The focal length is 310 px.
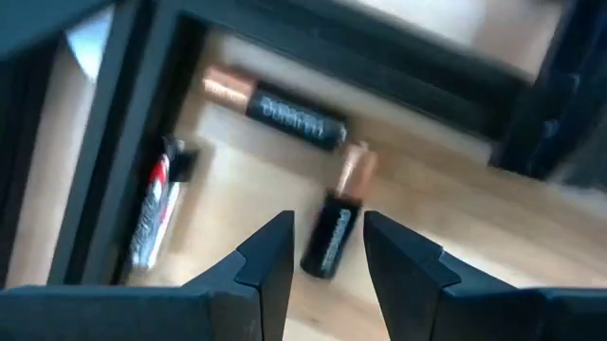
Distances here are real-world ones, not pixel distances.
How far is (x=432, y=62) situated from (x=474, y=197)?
54 millimetres

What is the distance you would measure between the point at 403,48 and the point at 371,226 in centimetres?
5.3

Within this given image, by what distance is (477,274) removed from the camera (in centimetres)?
6.4

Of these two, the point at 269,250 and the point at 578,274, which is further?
the point at 578,274

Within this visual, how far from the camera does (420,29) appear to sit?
0.327 feet

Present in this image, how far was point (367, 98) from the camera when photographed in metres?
0.106

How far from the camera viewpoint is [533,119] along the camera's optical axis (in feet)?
0.253

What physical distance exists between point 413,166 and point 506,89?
0.126 ft

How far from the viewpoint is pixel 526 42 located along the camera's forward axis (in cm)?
9.8

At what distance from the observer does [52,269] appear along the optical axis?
0.113 meters

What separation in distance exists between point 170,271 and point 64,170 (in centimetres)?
5.9

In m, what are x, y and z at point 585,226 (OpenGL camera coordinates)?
(0.099, -0.019, -0.107)

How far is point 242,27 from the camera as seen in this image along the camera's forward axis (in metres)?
0.090

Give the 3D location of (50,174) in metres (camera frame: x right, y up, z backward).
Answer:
(-0.104, -0.001, -0.124)

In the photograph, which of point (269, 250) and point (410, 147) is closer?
point (269, 250)

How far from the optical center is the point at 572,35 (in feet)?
0.226

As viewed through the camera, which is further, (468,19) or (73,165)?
(73,165)

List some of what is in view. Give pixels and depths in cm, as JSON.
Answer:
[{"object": "loose battery", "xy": [331, 227], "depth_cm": 11.1}]
